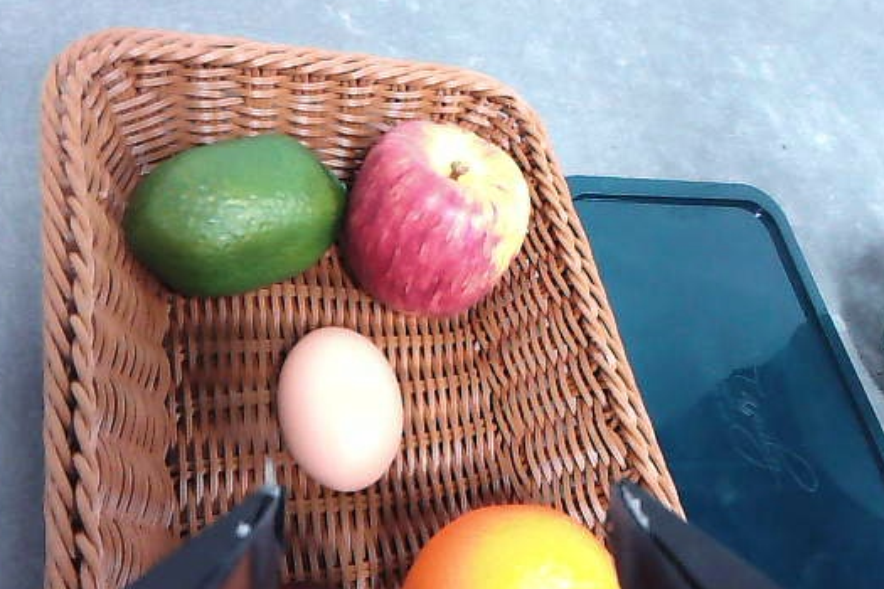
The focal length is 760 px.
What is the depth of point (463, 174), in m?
0.288
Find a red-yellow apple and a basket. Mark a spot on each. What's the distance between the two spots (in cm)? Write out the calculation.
Red-yellow apple: pixel (438, 206), depth ≈ 27.6 cm
Basket: pixel (521, 394), depth ≈ 31.6 cm
Gap in the image plane ≈ 7.9 cm
Depth gap = 31.6 − 27.6 = 4.0 cm
Total distance = √(gap in the image plane² + depth gap²) = √(7.9² + 4.0²) = 8.9 cm
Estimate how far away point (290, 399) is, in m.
0.264
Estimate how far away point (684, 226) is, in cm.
43.6
